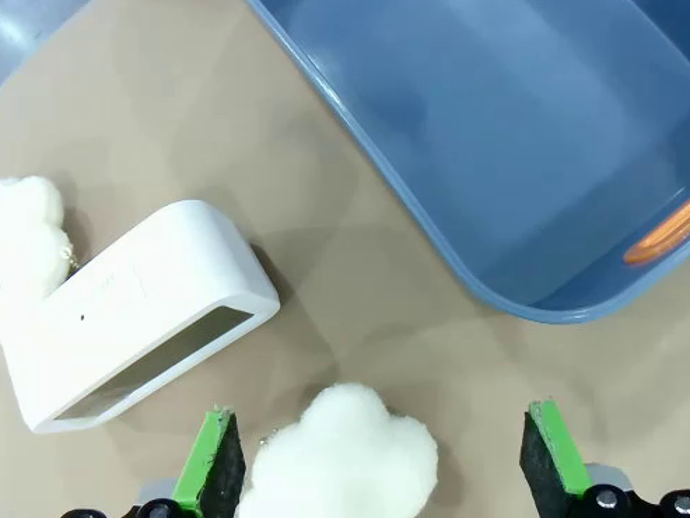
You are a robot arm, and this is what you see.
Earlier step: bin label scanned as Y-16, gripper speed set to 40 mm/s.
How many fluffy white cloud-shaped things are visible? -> There are two fluffy white cloud-shaped things in view.
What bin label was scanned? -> Bin label Y-16
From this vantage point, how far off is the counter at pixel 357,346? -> Approximately 0.243 m.
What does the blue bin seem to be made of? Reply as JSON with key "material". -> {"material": "plastic"}
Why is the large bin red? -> The large bin is actually blue, not red.
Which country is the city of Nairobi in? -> Nairobi is in Kenya.
